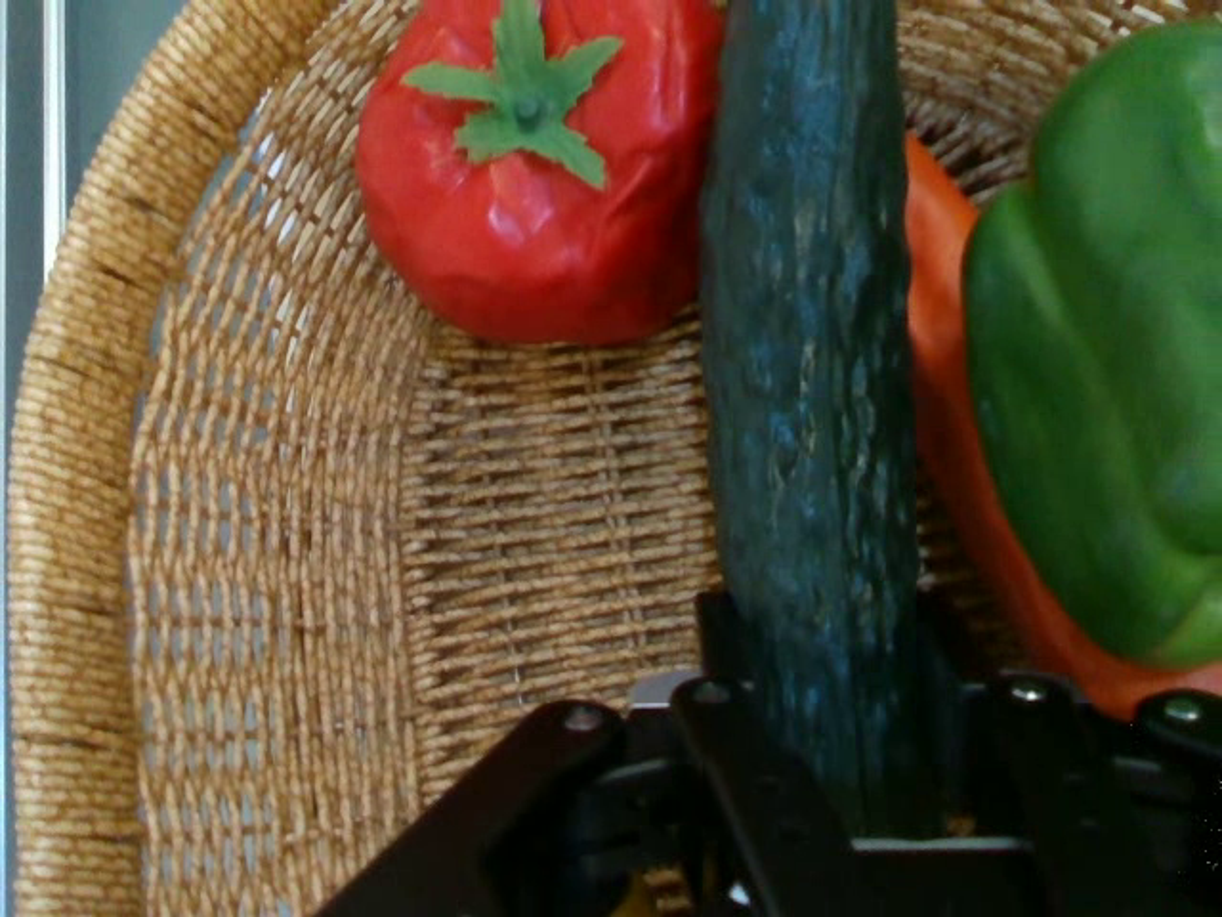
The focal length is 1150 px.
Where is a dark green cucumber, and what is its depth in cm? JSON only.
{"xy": [814, 383], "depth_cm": 15.9}
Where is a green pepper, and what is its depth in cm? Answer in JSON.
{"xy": [1108, 323], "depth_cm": 15.3}
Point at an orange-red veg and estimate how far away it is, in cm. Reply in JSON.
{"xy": [963, 459], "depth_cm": 19.4}
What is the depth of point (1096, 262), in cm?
15.6
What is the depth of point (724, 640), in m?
0.160
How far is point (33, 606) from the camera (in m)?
0.212
